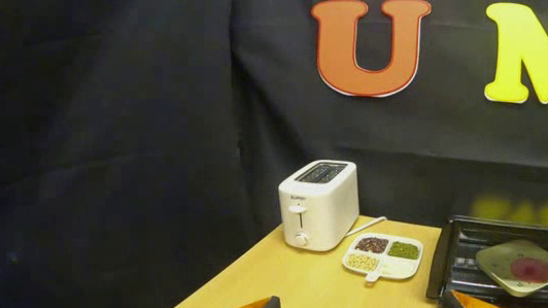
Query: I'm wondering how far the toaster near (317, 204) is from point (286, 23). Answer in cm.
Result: Approx. 52.6 cm.
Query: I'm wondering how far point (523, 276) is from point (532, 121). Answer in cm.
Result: Approx. 41.5 cm.
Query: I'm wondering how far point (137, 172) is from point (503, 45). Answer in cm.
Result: Approx. 90.6 cm.
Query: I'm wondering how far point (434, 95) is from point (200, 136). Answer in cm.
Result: Approx. 58.1 cm.
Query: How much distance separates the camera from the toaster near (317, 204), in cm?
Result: Approx. 61.0 cm.
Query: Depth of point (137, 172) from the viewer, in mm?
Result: Approx. 742 mm.
